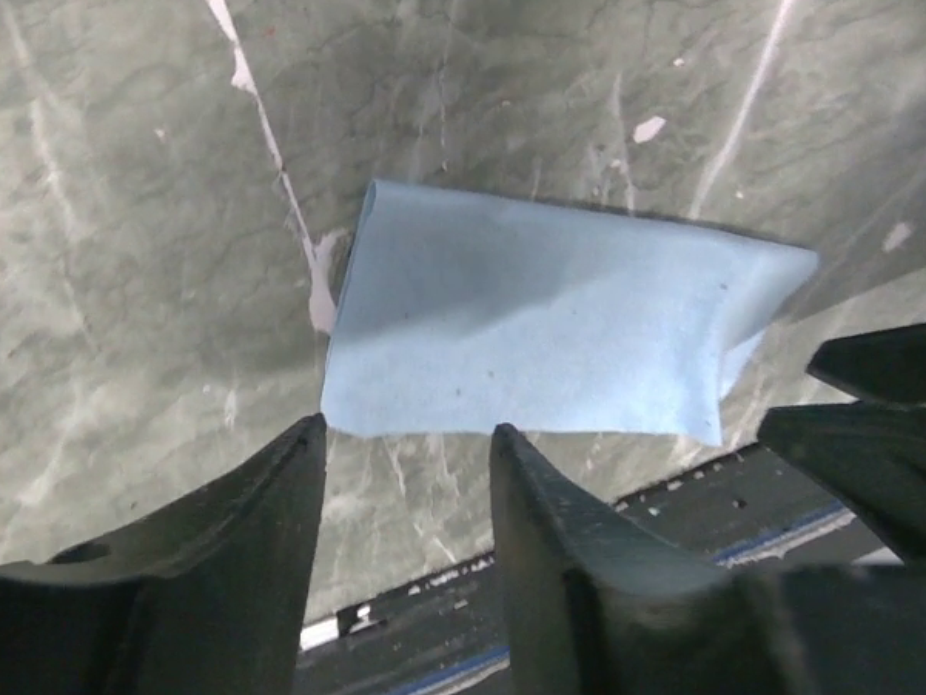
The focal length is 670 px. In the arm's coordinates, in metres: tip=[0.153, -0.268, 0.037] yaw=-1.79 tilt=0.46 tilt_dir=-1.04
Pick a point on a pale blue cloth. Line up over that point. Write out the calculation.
Pale blue cloth: pixel (543, 318)
Spot straight below the gripper: (373, 363)
Gap right in the image ≈ 0.047 m
Gap up in the image ≈ 0.006 m
Image right, in the arm's axes = (cos(yaw), sin(yaw)) = (cos(-1.79), sin(-1.79)) = (-0.217, -0.976)
Image up, in the arm's axes = (-sin(yaw), cos(yaw)) = (0.976, -0.217)
Move = gap right × image right + gap up × image up = 0.047 × (-0.217, -0.976) + 0.006 × (0.976, -0.217) = (-0.004, -0.047) m
Goal = tip + move = (0.153, -0.268) + (-0.004, -0.047) = (0.149, -0.315) m
Distance to move = √((-0.004)² + (-0.047)²) = 0.047 m
Lined up before moving (within 0.02 m)? 0.047 ≥ 0.02, so no
